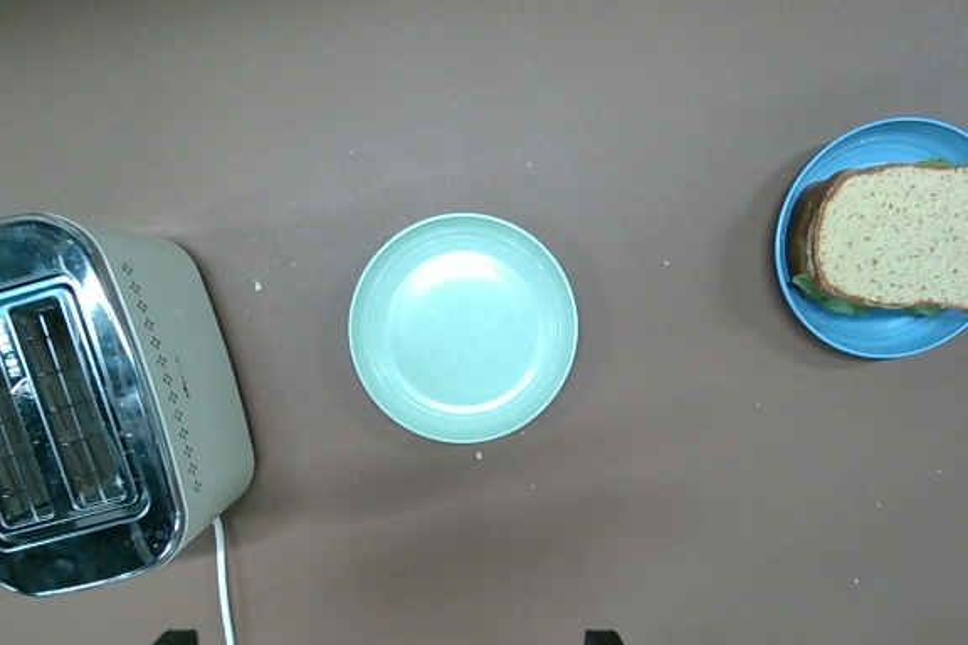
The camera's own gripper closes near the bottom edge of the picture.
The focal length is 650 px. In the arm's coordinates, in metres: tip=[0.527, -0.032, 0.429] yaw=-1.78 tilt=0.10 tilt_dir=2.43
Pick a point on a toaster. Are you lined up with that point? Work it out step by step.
Toaster: at (69, 377)
Where the gripper would land: (446, 383)
Error right in the image ≈ -0.247 m
Error up in the image ≈ 0.031 m
Image right, in the arm's axes = (cos(yaw), sin(yaw)) = (cos(-1.78), sin(-1.78)) = (-0.208, -0.978)
Image up, in the arm's axes = (-sin(yaw), cos(yaw)) = (0.978, -0.208)
Move = error right × image right + error up × image up = -0.247 × (-0.208, -0.978) + 0.031 × (0.978, -0.208) = (0.082, 0.235) m
Target = tip + move = (0.527, -0.032) + (0.082, 0.235) = (0.609, 0.203) m
Distance to move = √(0.082² + 0.235²) = 0.249 m
Lined up (within 0.02 m)? 0.249 ≥ 0.02, so no
